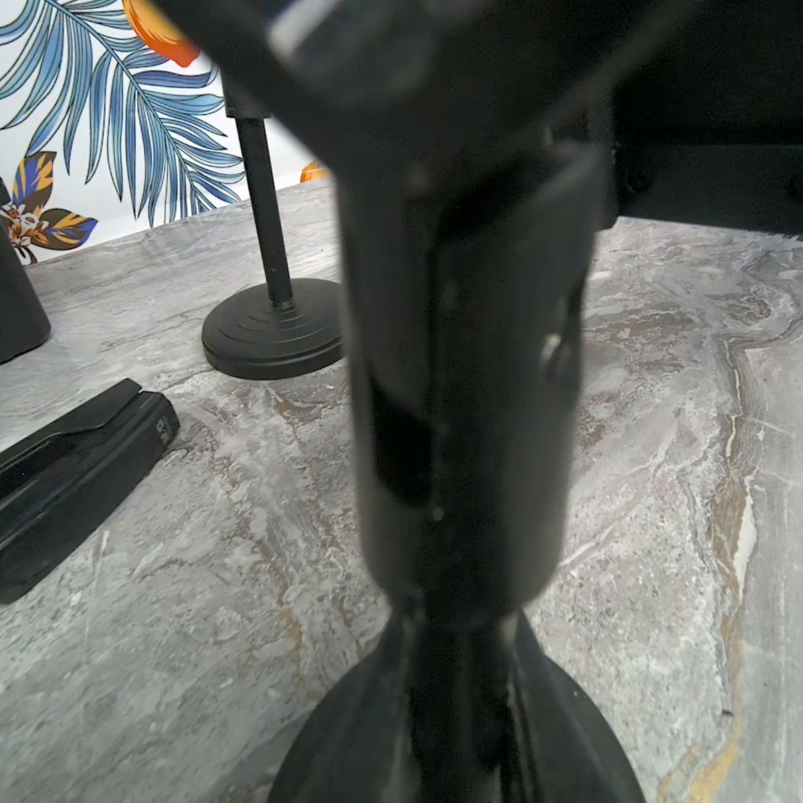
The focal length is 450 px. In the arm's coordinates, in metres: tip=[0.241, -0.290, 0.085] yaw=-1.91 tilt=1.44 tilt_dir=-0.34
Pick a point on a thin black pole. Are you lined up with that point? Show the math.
Thin black pole: at (251, 132)
Where the gripper would land if lowered vertically: (461, 773)
Gap right in the image ≈ -0.125 m
Gap up in the image ≈ 0.250 m
Image right, in the arm's axes = (cos(yaw), sin(yaw)) = (cos(-1.91), sin(-1.91)) = (-0.333, -0.943)
Image up, in the arm's axes = (-sin(yaw), cos(yaw)) = (0.943, -0.333)
Move = gap right × image right + gap up × image up = -0.125 × (-0.333, -0.943) + 0.250 × (0.943, -0.333) = (0.277, 0.035) m
Goal = tip + move = (0.241, -0.290) + (0.277, 0.035) = (0.518, -0.255) m
Length of the move = √(0.277² + 0.035²) = 0.279 m
Lined up (within 0.02 m)? 0.279 ≥ 0.02, so no
